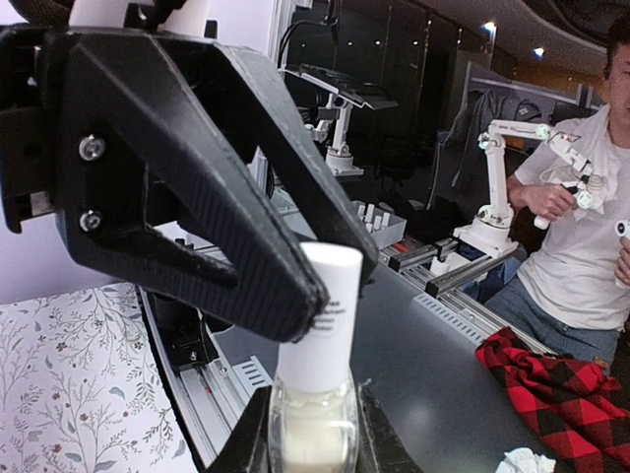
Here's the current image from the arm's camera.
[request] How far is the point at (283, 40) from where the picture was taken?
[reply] 57.9 cm
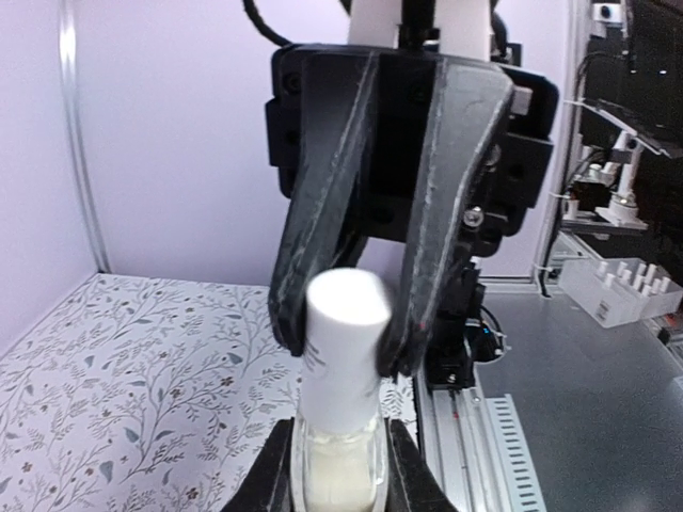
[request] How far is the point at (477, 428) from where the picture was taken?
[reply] 38.9 cm
